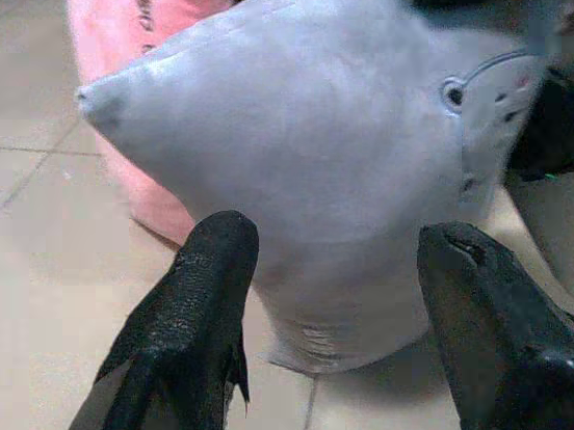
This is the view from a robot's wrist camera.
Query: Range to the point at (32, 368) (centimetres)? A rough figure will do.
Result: The depth is 55 centimetres.
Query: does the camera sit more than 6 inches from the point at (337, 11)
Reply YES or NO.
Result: YES
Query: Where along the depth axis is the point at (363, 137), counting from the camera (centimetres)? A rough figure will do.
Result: Roughly 22 centimetres.
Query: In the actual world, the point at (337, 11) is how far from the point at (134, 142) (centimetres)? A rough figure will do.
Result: 12 centimetres or so.
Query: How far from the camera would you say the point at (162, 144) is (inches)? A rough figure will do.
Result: I'd say 8 inches.
